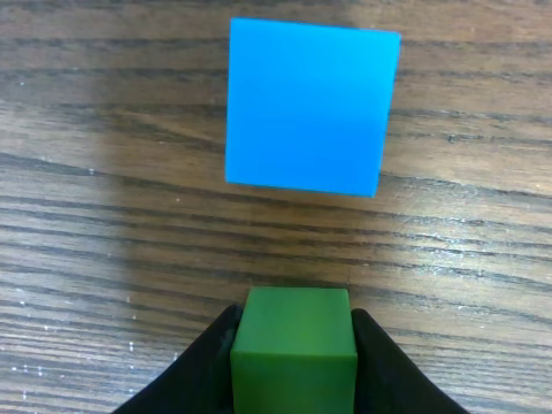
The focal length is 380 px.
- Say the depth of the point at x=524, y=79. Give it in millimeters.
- 80 millimeters
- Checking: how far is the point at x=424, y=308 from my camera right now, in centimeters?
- 9.9 centimeters
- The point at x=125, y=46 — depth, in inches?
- 3.4 inches
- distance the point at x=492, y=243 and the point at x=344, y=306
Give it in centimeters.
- 4.1 centimeters
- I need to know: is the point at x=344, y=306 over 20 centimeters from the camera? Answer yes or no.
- No
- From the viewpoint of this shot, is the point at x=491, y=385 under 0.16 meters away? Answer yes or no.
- Yes
